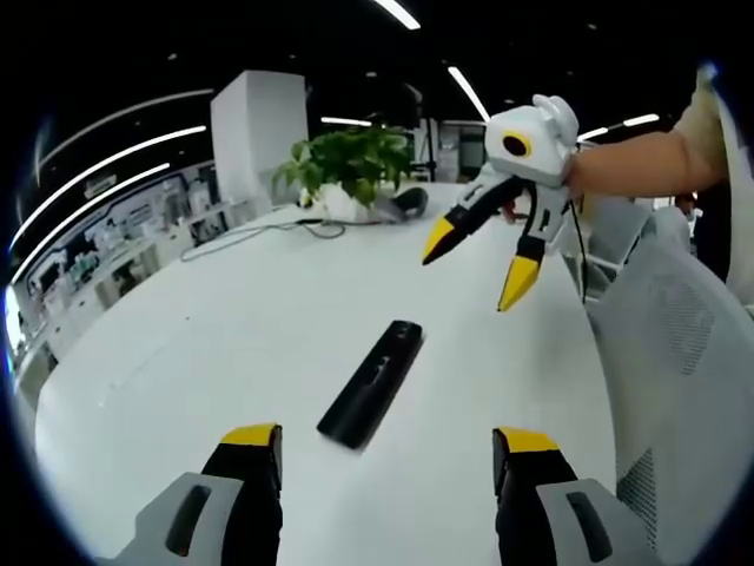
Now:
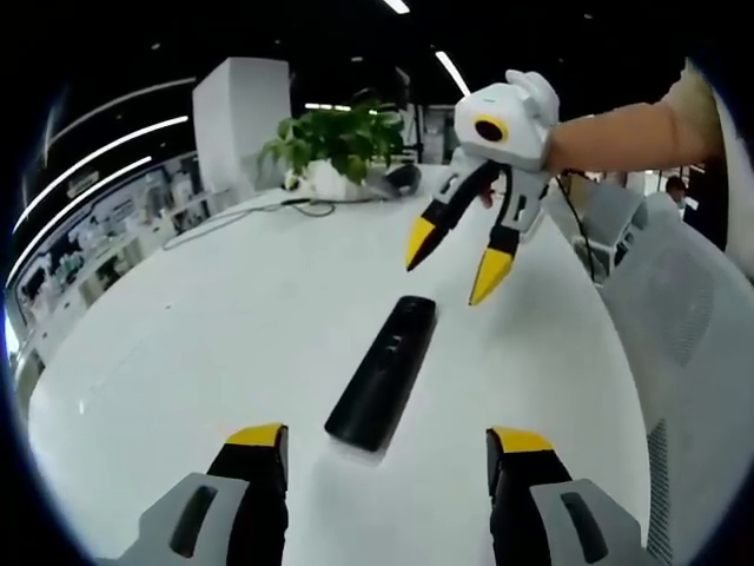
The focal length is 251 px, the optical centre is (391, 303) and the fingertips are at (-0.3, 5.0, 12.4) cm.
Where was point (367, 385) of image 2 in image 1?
[356, 395]
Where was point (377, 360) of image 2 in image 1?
[365, 376]
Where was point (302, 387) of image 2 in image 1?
[303, 394]
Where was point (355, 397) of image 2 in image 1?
[345, 404]
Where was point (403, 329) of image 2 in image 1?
[391, 351]
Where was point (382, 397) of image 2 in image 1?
[366, 406]
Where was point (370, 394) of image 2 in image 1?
[357, 402]
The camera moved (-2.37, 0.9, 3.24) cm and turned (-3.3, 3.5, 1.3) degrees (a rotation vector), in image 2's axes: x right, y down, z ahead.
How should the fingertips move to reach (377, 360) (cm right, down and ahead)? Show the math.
Match in image 1: (365, 376)
Lens distortion: small
Corrected for the turn = (365, 376) rotated by (3.3, -3.5, -1.3) degrees = (351, 362)
Shift in x = 351 - 377 = -26 px
Pixels from centre = 351 - 391 = -40 px
Depth = (focal length × move right - pixels from centre × move ahead) / shift = (251 × (-2.37) - (-40) × 3.24) / (-26) = (-594.87 - (-129.6)) / (-26) = -465.27 / (-26) = 17.9 cm
Right of the camera = (x - centre x) × depth / focal length = (377 - 391) × 17.9 / 251 = -1.0 cm
Down from the camera = (y - centre y) × depth / focal length = (360 - 303) × 17.9 / 251 = 4.1 cm
From the fingertips = (right, down, depth) - fingertips = (-1.0, 4.1, 17.9) - (-0.3, 5.0, 12.4) = (-0.7, -0.9, 5.5) cm
Between the fingers? no
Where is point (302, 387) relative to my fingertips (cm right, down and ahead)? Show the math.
Match in image 1: (303, 394)
Lens distortion: too large to triangulate
Estimated depth ≈ 18.2 cm
Right of the camera ≈ -7.0 cm
Down from the camera ≈ 6.6 cm
From the fingertips = (right, down, depth) - fingertips = (-7.0, 6.6, 18.2) - (-0.3, 5.0, 12.4) = (-6.7, 1.6, 5.8) cm
Between the fingers? no
